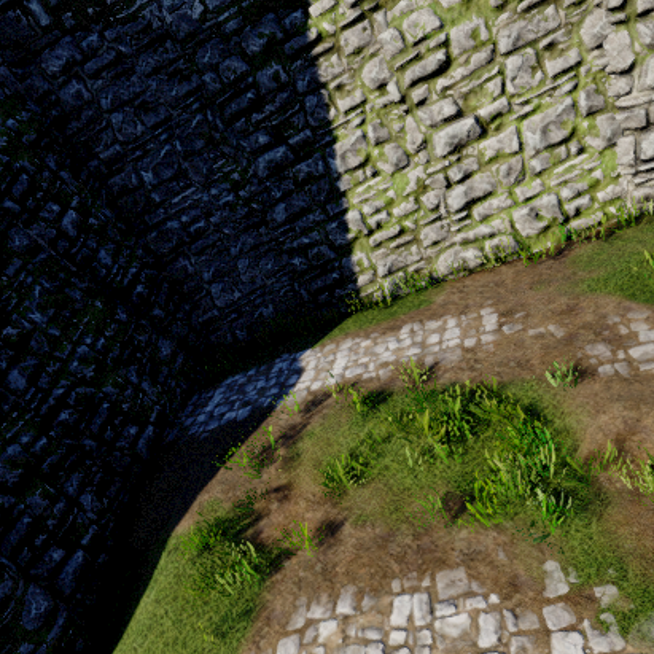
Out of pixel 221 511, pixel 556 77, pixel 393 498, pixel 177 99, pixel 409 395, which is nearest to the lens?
pixel 393 498

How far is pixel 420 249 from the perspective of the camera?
10967 millimetres

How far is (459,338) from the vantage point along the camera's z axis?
332 inches

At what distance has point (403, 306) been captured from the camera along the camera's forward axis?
413 inches

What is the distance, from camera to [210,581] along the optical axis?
6323mm

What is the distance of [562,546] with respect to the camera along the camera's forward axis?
4753mm

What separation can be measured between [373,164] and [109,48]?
18.5 feet

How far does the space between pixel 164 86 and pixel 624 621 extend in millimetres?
11860

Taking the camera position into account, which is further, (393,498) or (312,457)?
(312,457)

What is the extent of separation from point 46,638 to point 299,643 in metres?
3.42

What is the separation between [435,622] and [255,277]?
8754 millimetres

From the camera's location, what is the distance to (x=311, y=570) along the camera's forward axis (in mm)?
5837

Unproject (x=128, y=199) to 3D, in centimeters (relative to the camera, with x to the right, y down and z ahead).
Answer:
(-422, -262, 1174)

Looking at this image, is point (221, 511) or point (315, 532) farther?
point (221, 511)

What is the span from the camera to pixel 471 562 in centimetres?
499

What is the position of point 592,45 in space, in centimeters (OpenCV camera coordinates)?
(472, -488, 939)

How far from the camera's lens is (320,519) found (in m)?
6.53

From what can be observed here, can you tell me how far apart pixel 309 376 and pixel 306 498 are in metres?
2.95

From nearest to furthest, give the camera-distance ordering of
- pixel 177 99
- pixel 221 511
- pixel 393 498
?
pixel 393 498 < pixel 221 511 < pixel 177 99

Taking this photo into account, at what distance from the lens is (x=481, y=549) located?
16.7 feet

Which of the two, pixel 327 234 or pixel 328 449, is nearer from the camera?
pixel 328 449

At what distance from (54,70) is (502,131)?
8.89m

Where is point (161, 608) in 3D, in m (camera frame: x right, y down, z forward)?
(-2.12, 3.64, 6.28)
